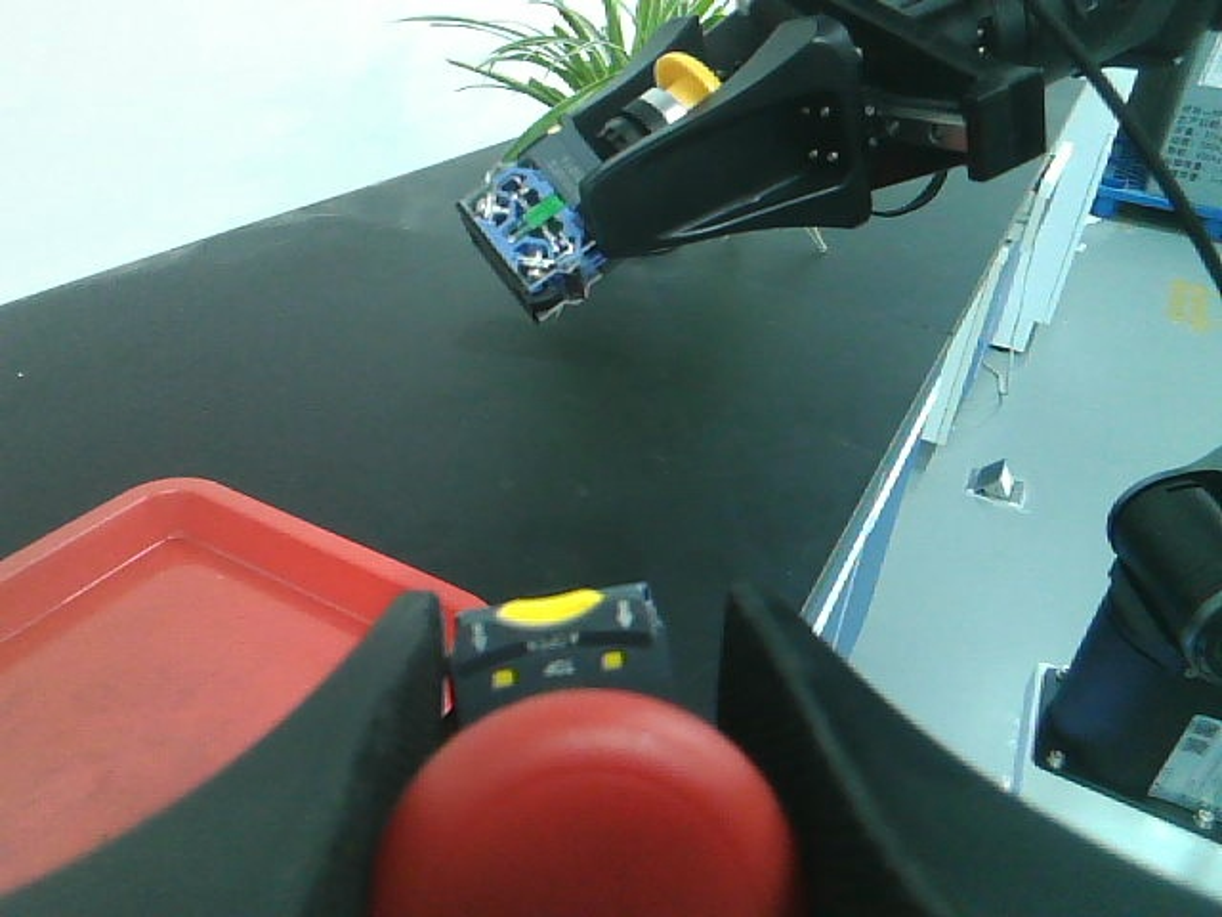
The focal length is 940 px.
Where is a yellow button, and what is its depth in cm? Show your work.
Location: (558, 610)
Edge pixels: (499, 618), (597, 602)
Apparent size = √((597 - 499)² + (618 - 602)²) = 99 px
True size ≈ 1.3 cm
Distance from the camera = focal length · true size / apparent size = 940 · 1.3 / 99 = 12.3 cm
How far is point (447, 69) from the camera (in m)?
1.285
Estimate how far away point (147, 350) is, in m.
0.790
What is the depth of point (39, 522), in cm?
58.3
